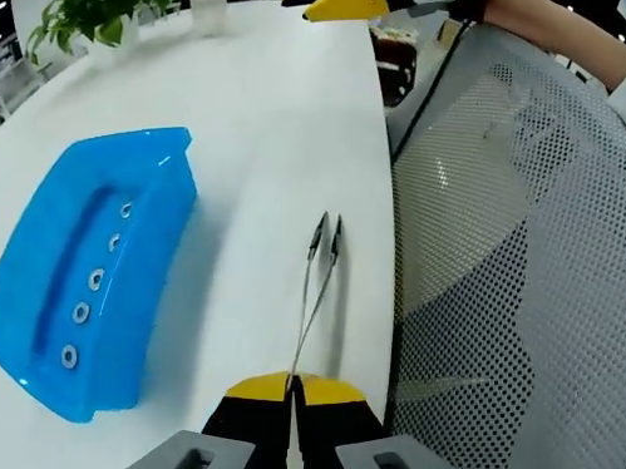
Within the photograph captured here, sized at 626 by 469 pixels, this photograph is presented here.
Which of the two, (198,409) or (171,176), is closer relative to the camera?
(198,409)

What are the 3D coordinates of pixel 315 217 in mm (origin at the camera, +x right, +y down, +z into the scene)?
(2, -11, 175)

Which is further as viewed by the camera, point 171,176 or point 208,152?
point 208,152

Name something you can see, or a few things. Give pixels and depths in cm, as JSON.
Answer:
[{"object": "tweezers", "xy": [333, 250], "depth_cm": 16.0}]

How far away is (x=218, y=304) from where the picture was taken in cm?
13.6

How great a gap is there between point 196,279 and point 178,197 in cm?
5.1

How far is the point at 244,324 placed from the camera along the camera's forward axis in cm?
13.2

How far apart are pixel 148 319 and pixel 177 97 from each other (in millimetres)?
275

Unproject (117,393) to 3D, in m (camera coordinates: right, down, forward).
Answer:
(-0.089, 0.073, 0.081)

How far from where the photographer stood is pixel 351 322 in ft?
0.45

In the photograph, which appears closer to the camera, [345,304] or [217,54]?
[345,304]

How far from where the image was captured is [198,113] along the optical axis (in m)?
0.24

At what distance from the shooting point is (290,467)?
0.297 ft

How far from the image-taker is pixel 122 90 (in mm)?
293

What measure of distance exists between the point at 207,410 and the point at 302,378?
0.179ft

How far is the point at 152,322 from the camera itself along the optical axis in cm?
12.2

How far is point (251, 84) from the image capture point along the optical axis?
0.930ft

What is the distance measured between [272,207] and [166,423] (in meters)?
0.15
